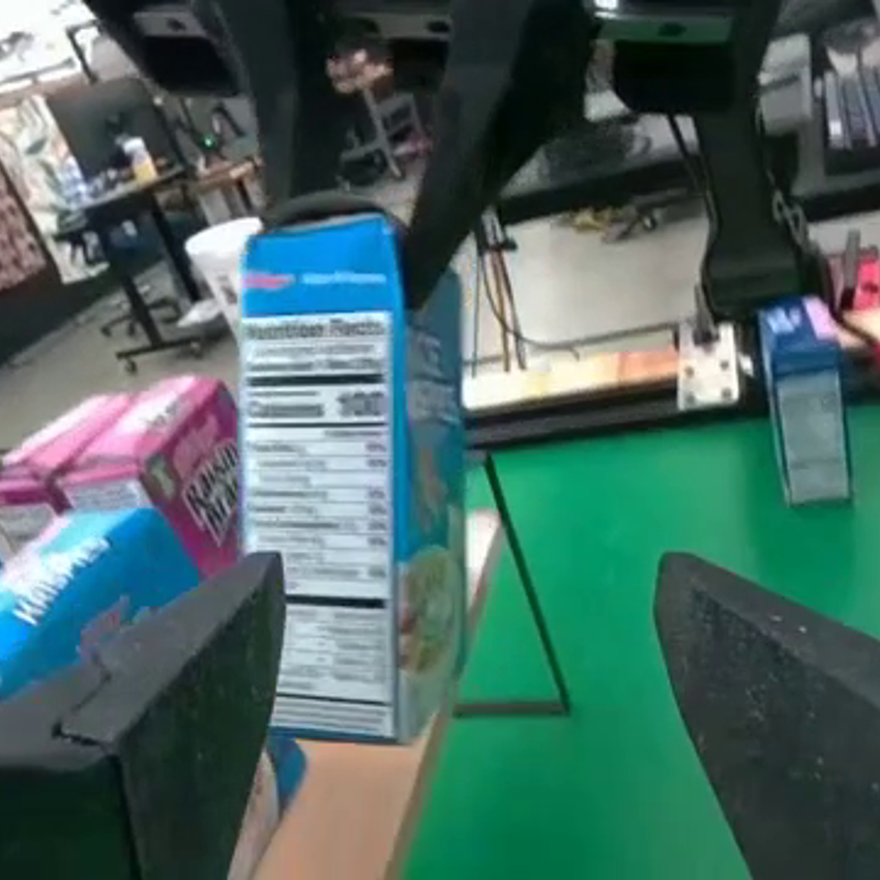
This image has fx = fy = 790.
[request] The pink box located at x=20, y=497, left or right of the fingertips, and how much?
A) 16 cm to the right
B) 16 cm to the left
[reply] B
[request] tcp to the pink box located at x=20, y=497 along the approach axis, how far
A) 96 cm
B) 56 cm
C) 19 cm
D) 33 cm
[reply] C
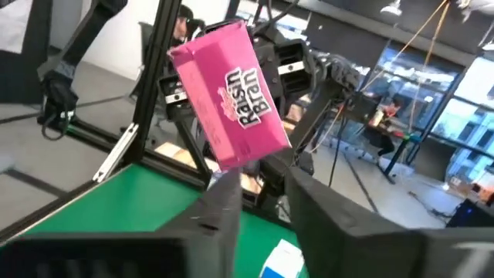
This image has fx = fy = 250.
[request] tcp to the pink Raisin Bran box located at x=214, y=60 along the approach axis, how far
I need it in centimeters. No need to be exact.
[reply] 3 cm
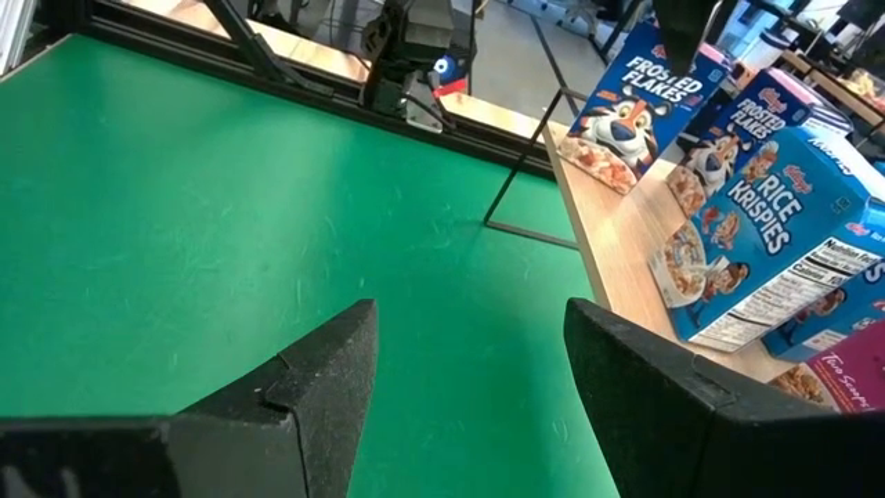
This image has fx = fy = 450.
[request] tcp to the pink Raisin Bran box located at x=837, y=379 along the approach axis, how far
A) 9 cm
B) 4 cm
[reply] A
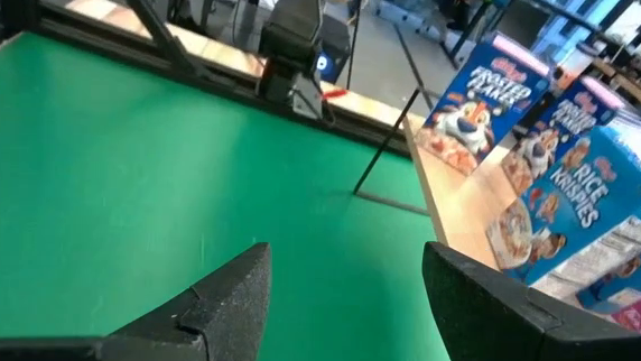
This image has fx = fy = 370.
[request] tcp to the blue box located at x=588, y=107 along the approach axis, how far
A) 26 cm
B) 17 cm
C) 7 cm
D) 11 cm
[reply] A
